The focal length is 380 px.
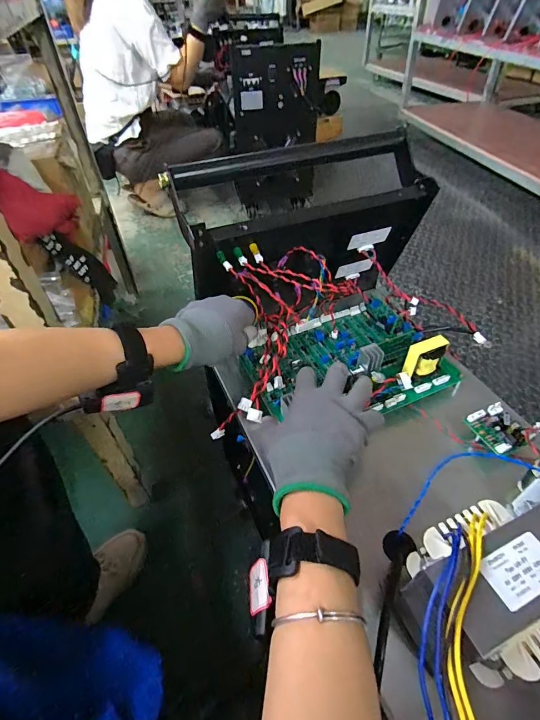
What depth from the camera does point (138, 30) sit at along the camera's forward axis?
1249 millimetres

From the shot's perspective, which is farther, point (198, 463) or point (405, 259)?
point (405, 259)

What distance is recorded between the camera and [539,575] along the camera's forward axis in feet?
0.801

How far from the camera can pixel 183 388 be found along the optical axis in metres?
0.868

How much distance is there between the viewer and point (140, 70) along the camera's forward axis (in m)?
1.347

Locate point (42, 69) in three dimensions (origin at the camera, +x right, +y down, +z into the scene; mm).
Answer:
(-1131, -1443, 1899)

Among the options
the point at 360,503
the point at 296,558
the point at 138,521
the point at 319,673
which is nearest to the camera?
the point at 319,673

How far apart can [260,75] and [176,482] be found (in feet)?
4.355

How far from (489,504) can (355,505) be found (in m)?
0.130

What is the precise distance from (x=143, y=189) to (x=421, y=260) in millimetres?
1190

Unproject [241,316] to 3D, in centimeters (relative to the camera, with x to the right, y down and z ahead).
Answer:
(-3.4, -5.1, 45.6)

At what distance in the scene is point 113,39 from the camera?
1.275 m

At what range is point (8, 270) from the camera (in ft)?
1.276

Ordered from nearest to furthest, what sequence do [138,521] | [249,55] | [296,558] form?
[296,558] → [138,521] → [249,55]

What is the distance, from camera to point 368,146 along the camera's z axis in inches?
18.65

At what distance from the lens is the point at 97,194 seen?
1.064m

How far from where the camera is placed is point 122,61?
1320 millimetres

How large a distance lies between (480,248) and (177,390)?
129.2 cm

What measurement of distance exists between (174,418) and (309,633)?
0.673m

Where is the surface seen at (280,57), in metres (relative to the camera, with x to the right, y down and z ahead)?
(0.035, -0.984, 1.239)

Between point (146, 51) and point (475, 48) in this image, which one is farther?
point (475, 48)

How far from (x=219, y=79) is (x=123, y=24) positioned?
556 mm

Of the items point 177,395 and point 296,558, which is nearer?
point 296,558
